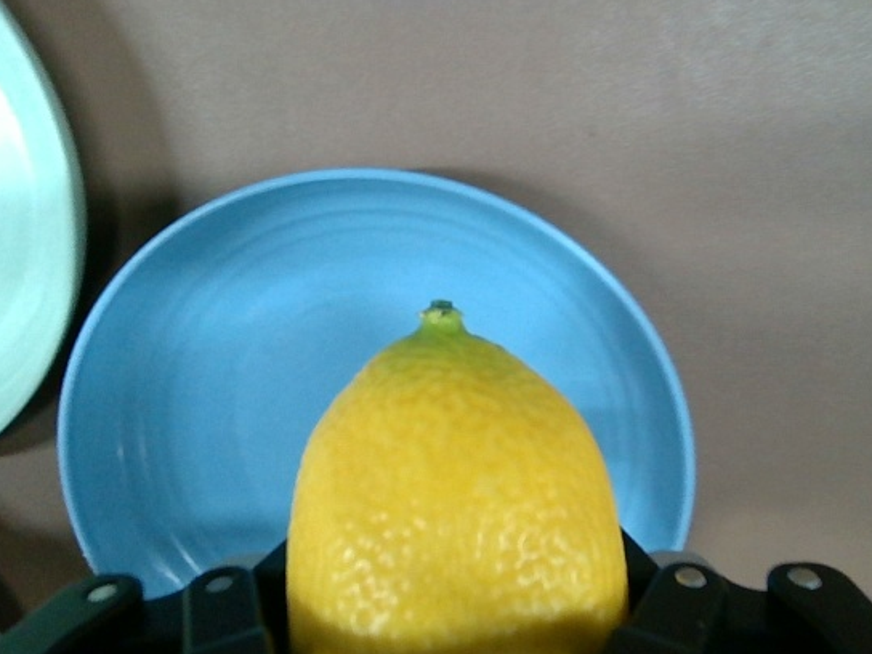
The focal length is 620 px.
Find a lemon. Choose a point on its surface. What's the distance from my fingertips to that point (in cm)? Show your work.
Where the fingertips would meet: at (466, 504), depth ≈ 16.4 cm
Lemon: at (456, 528), depth ≈ 9.2 cm
Ahead = object depth - fingertip depth = 9.2 - 16.4 = -7.2 cm
Right of the fingertips ≈ 0.3 cm
Down from the fingertips ≈ -2.2 cm
Distance = sqrt(ahead^2 + right^2 + down^2) = sqrt((-7.2)^2 + 0.3^2 + (-2.2)^2) = 7.5 cm
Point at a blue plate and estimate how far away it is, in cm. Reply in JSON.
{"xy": [220, 343], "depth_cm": 19.9}
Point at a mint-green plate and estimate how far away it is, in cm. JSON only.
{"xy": [39, 220], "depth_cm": 18.0}
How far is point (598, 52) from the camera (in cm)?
18.9
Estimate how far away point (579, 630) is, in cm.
8.8
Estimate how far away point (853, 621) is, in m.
0.09
